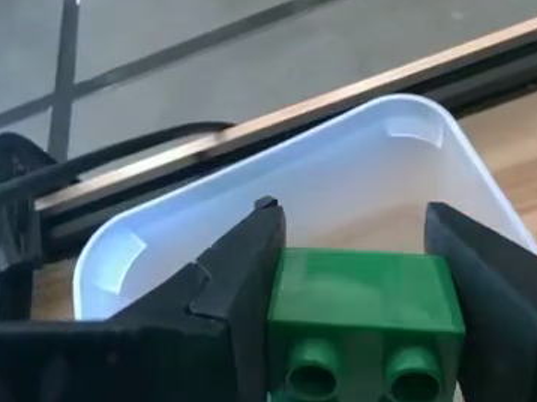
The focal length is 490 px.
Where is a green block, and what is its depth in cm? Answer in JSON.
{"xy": [365, 323], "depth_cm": 7.6}
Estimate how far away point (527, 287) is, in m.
0.067
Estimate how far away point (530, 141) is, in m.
0.211
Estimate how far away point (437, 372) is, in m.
0.075
